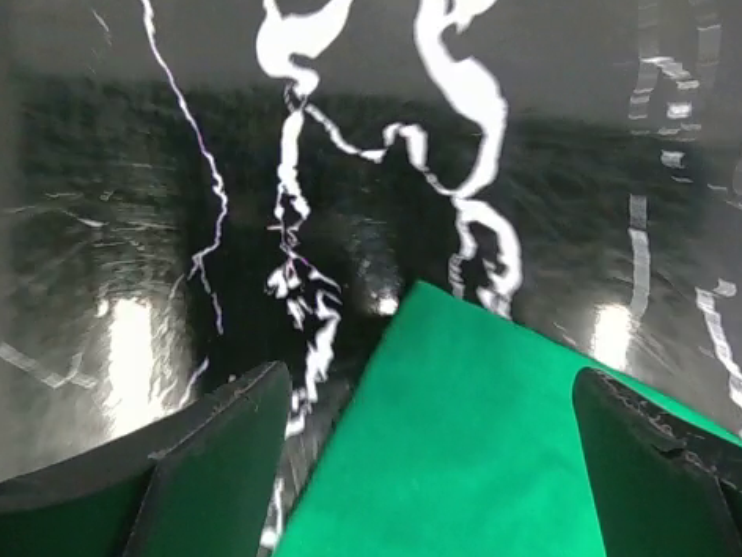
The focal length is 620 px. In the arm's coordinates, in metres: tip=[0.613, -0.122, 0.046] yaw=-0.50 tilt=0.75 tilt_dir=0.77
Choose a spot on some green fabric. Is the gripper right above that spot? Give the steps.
Green fabric: at (442, 551)
Spot straight below the gripper: (410, 358)
Error right in the picture ~ 0.012 m
Error up in the picture ~ -0.061 m
Picture right, in the arm's axes = (cos(yaw), sin(yaw)) = (cos(-0.50), sin(-0.50)) = (0.878, -0.479)
Picture up, in the arm's axes = (-sin(yaw), cos(yaw)) = (0.479, 0.878)
Move = error right * picture right + error up * picture up = 0.012 * (0.878, -0.479) + (-0.061) * (0.479, 0.878) = (-0.019, -0.059) m
Target = tip + move = (0.613, -0.122) + (-0.019, -0.059) = (0.594, -0.181) m
Length of the move = sqrt((-0.019)**2 + (-0.059)**2) = 0.062 m
Lined up (within 0.02 m)? 0.062 >= 0.02, so no
